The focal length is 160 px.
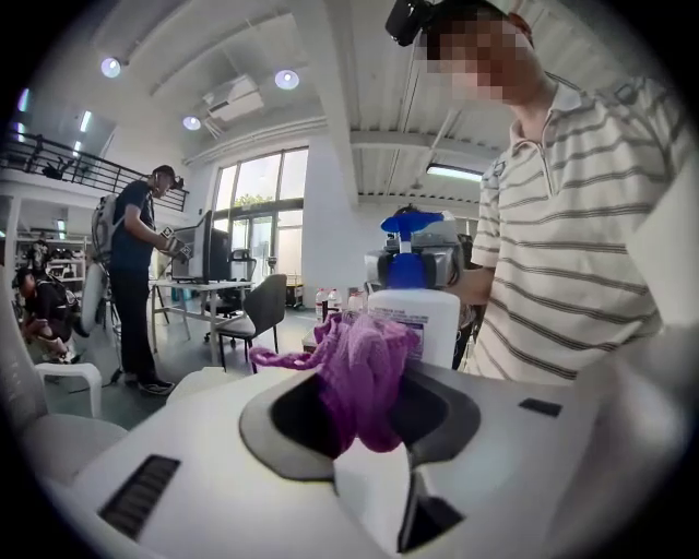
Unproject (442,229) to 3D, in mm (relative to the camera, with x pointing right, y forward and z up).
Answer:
(118, 194, 64)

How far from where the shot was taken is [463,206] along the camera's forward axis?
3.288 m

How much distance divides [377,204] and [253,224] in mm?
3420

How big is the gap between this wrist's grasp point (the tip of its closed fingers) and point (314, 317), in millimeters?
2996

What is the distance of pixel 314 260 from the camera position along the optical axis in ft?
12.046

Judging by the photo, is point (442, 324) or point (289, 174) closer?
point (442, 324)

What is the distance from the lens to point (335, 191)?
11.602 feet

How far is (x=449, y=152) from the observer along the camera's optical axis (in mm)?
1676

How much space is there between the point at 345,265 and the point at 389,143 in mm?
2463

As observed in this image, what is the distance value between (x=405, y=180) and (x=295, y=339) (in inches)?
131.11

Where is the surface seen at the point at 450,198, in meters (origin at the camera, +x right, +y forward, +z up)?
(2.295, 3.301, 1.885)

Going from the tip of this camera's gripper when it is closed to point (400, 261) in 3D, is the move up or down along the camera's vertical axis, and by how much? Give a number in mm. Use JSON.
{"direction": "up", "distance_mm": 66}

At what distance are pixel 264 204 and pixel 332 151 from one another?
2.307 meters

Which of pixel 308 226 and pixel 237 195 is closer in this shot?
pixel 308 226

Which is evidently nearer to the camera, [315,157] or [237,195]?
[315,157]

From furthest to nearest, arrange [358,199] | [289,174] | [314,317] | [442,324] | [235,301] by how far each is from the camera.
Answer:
1. [289,174]
2. [358,199]
3. [314,317]
4. [235,301]
5. [442,324]

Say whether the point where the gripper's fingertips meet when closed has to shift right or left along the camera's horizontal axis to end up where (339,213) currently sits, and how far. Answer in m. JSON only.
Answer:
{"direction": "left", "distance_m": 0.295}

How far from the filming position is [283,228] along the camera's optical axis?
13.449ft

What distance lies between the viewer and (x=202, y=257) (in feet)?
2.630

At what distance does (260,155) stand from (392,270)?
6.150 meters

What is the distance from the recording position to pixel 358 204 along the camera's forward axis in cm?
350.6

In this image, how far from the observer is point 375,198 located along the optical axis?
11.443 ft

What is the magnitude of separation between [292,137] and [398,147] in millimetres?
3707

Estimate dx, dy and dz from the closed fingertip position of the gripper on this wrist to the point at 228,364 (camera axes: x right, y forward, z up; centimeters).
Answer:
(-118.4, 115.4, -76.4)

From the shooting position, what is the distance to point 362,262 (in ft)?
11.786

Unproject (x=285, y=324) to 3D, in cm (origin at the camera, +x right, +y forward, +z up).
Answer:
(-106.5, 250.4, -74.0)

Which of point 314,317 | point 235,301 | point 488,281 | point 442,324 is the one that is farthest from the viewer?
point 314,317
